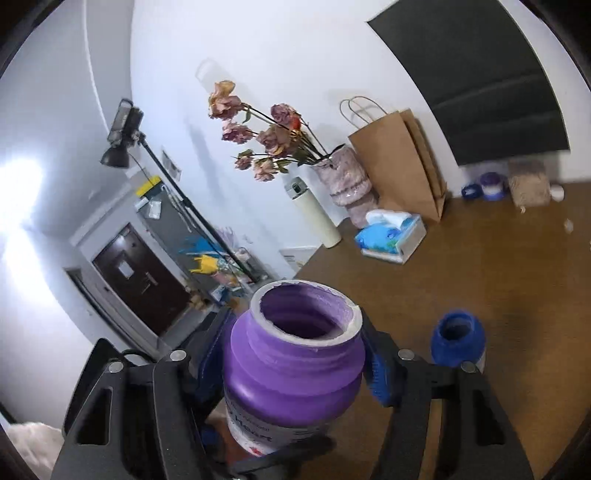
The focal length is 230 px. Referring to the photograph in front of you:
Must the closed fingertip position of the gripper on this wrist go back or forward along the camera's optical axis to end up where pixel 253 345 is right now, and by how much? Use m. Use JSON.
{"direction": "back", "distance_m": 0.051}

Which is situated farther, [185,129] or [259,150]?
[185,129]

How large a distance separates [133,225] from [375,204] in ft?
14.50

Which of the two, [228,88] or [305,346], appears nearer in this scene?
[305,346]

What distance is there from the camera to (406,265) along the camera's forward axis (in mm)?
410

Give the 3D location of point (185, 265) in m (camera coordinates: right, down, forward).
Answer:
(-1.304, 0.176, 2.571)

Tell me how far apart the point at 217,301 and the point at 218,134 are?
208.1 cm

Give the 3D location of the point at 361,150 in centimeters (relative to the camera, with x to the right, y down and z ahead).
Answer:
(18.4, -26.4, 53.7)

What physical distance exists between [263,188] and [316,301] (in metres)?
1.05

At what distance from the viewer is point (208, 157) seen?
1232mm

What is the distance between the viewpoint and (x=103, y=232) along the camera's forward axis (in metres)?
3.31

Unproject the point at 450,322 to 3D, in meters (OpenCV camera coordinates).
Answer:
(0.150, 0.068, 0.169)

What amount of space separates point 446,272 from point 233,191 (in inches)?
49.99

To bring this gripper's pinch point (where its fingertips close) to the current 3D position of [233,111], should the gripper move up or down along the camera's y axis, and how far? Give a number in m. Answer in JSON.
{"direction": "up", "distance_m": 0.330}

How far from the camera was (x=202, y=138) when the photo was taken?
3.678 ft

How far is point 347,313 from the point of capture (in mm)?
99

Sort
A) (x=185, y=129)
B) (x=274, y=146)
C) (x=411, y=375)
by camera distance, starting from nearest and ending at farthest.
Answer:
(x=411, y=375) < (x=274, y=146) < (x=185, y=129)

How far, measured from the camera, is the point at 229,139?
533mm

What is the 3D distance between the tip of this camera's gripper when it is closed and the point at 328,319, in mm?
27

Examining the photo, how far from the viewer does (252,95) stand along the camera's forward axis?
66.6cm

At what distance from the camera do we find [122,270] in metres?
3.51

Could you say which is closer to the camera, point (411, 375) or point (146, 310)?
point (411, 375)

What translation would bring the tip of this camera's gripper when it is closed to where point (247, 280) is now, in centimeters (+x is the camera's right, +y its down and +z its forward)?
(-40.2, 23.1, 186.8)

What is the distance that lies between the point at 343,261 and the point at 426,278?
0.25 m

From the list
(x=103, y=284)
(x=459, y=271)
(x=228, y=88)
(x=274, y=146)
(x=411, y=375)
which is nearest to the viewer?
(x=411, y=375)

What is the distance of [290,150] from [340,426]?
0.58 metres

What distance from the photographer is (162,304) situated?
12.732 feet
